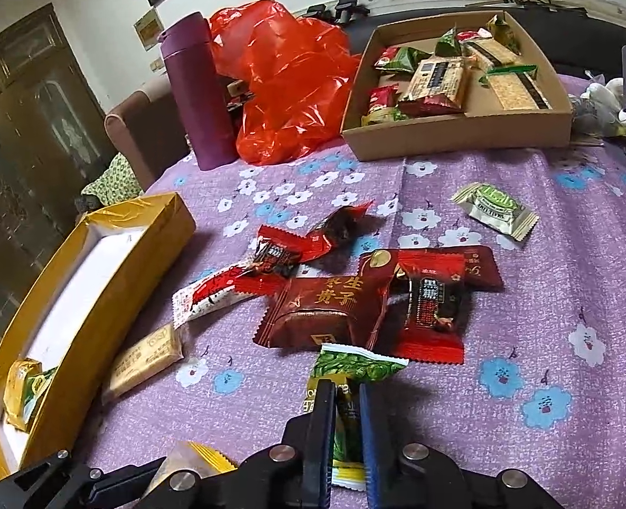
Input: Point to a pale green packet, then give the depth in mm.
Output: (494, 206), 184 mm
Input: Find a green snack packet and give the pixel.
Output: (346, 391)
Input: Where in the image can you see a red-white packet?
Output: (209, 296)
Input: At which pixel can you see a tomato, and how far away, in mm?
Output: I can't tell, because I don't see any tomato.
